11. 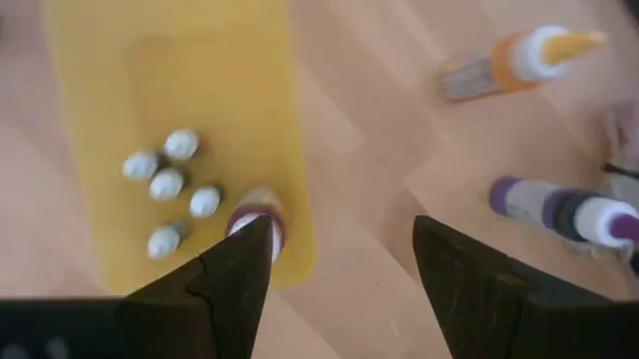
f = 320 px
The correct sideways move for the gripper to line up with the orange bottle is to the right.
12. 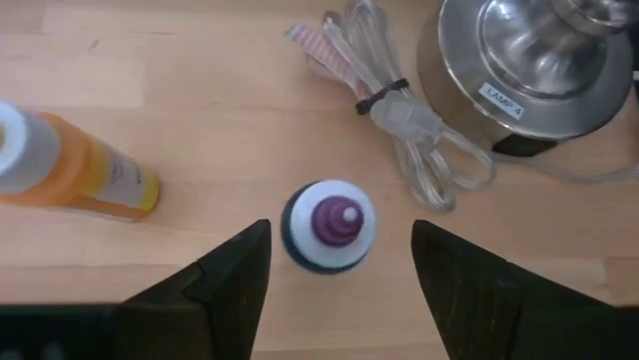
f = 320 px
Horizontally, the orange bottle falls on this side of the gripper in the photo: left
